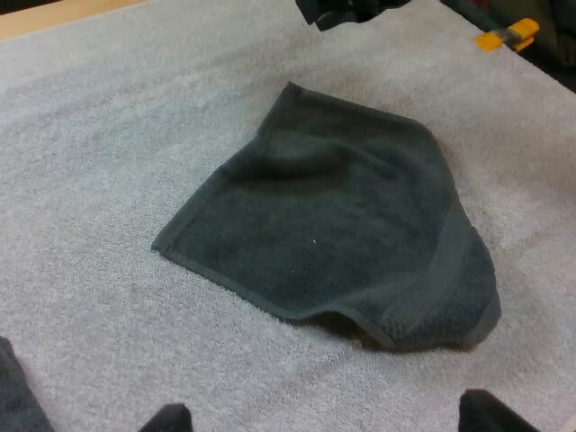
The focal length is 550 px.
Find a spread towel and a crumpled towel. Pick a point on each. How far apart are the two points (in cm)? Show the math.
Spread towel: pixel (334, 224), depth ~ 44.6 cm
Crumpled towel: pixel (10, 392), depth ~ 30.9 cm
Gap in the image plane ~ 21.2 cm
Depth gap = 44.6 - 30.9 = 13.7 cm
Total distance = sqrt(gap in the image plane**2 + depth gap**2) = sqrt(21.2**2 + 13.7**2) = 25.2 cm
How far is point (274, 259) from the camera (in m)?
0.418
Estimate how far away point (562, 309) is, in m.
0.439
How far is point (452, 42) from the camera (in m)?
0.640
